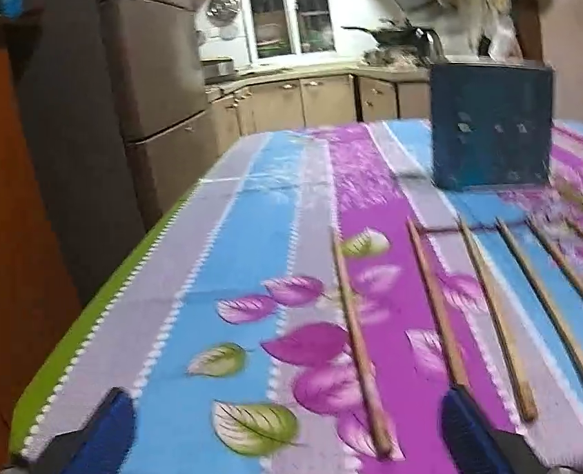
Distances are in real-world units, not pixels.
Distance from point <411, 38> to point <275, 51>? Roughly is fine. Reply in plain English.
Straight line: 171 centimetres.
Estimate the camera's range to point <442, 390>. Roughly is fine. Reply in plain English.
Looks like 20 centimetres.
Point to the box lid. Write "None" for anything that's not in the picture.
None
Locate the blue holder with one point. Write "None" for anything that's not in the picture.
<490, 125>
